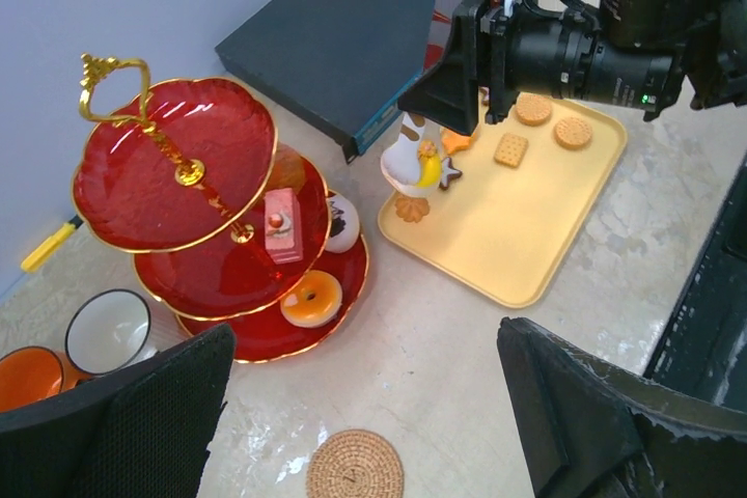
Would turning the camera to the left make the gold handle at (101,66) drift toward the edge of the frame? Return JSON.
Answer:
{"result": "no"}
In a 1x2 grid whose cells are indexed by increasing x, which cell contains the gold handle, column 1 or column 0? Return JSON.
Answer:
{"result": "column 0"}
Of the left or right border of the picture, which does the top tier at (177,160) sit away from? Return JSON.
Answer:
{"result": "right"}
Scanning this photo from top to bottom, which do you reach first, the top tier or the gold handle? Return JSON.
Answer:
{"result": "the gold handle"}
